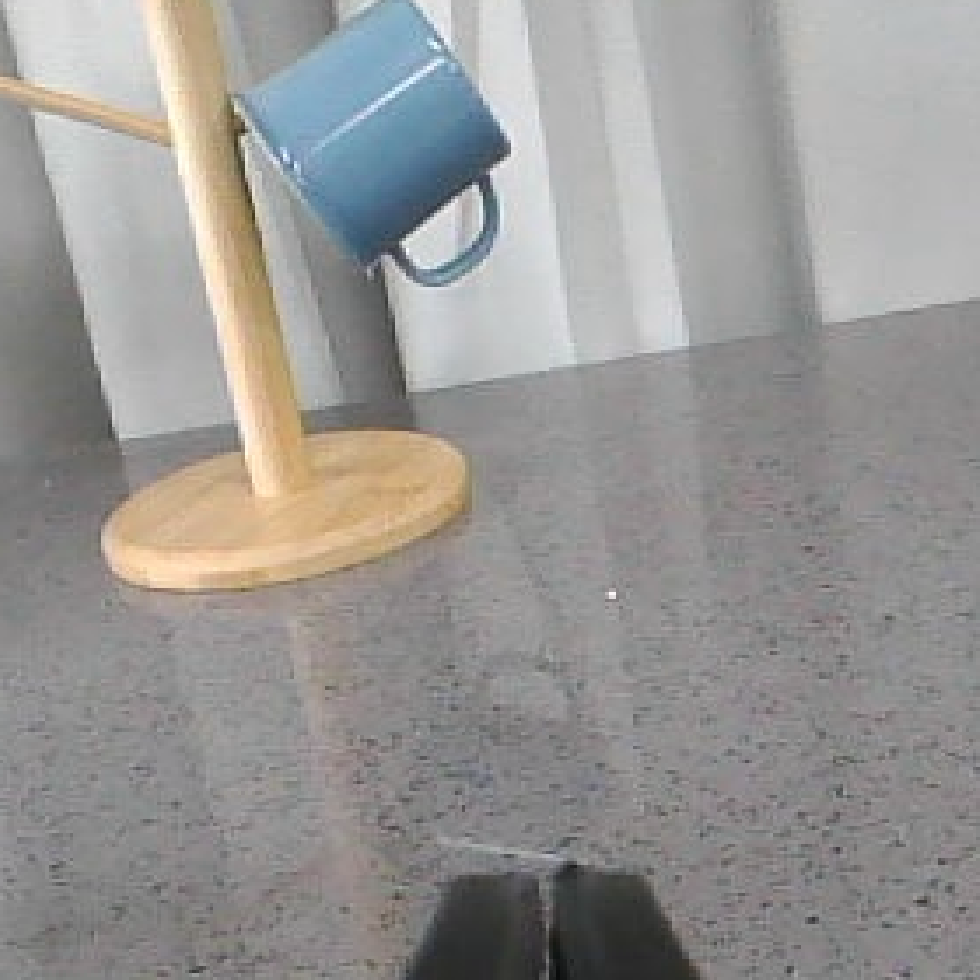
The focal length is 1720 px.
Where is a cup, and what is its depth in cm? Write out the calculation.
Location: (376, 124)
Endpoints: (313, 211), (478, 98)
Size in the image = √((478 - 313)² + (211 - 98)²) = 200 px
True size ≈ 6.6 cm
Distance = focal length × true size / size in the image = 1720 × 6.6 / 200 = 56.8 cm
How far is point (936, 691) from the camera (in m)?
0.420
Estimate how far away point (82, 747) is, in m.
0.467
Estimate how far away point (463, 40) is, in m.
0.718
